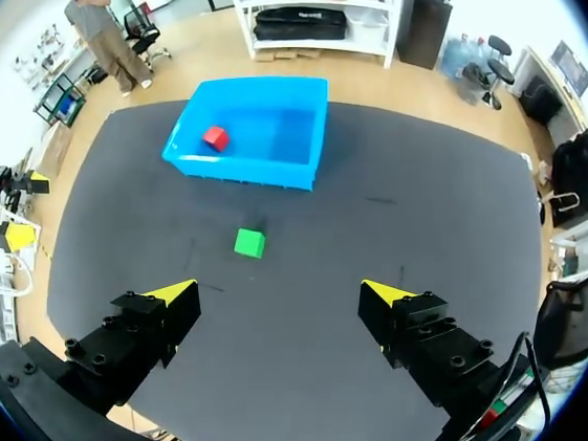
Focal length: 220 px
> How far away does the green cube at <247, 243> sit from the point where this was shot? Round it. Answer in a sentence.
From the lens, the green cube at <247, 243> is about 27 centimetres away.
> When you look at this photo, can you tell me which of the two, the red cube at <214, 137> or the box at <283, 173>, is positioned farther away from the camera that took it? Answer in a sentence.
Of the two, the red cube at <214, 137> and the box at <283, 173>, the farther is the red cube.
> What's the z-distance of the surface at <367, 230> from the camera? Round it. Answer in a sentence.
Seen from the camera, the surface at <367, 230> lies at a depth of 29 centimetres.
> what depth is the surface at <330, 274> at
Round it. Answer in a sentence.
The depth of the surface at <330, 274> is 28 centimetres.
